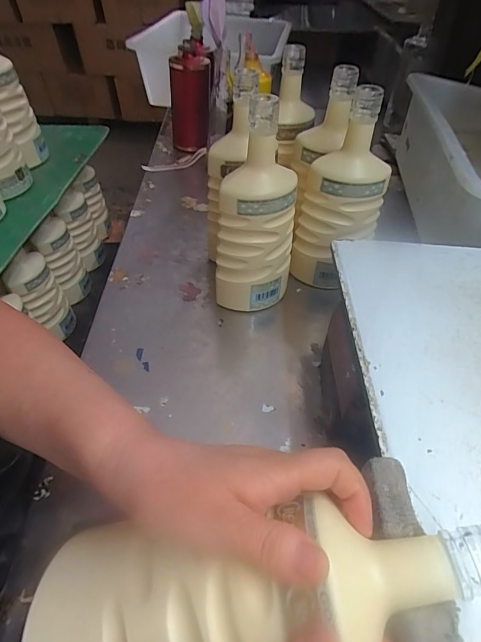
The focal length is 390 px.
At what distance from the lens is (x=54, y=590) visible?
0.21 meters

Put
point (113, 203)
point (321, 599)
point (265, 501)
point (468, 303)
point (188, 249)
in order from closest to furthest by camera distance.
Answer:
1. point (321, 599)
2. point (265, 501)
3. point (468, 303)
4. point (188, 249)
5. point (113, 203)

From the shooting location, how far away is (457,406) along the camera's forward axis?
31.2 centimetres

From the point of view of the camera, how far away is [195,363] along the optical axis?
47.4 cm

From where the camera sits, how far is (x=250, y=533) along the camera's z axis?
190 mm

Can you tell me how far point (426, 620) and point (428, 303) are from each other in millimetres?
281

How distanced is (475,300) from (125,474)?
0.38m

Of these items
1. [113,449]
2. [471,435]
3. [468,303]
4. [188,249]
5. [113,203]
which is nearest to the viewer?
[113,449]

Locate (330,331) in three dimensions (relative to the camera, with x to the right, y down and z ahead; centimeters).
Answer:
(9.6, 1.1, 41.7)

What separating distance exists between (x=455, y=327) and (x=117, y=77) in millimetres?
1793

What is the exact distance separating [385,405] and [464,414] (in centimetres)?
6.1

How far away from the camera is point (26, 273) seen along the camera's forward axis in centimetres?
67.7

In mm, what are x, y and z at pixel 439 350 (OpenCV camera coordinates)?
(178, 26, 351)

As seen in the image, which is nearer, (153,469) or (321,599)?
(321,599)

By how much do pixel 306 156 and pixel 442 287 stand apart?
24.4cm

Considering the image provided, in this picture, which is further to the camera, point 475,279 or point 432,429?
point 475,279

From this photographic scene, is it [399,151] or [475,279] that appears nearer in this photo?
[475,279]

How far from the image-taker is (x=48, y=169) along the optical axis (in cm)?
72.4

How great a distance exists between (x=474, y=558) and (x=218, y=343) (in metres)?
0.35

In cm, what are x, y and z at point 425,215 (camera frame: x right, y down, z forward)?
(30.6, -17.4, 64.9)

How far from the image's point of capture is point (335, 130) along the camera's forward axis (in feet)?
1.64

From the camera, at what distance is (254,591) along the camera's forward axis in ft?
0.62

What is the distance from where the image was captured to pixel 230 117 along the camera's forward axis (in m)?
0.69
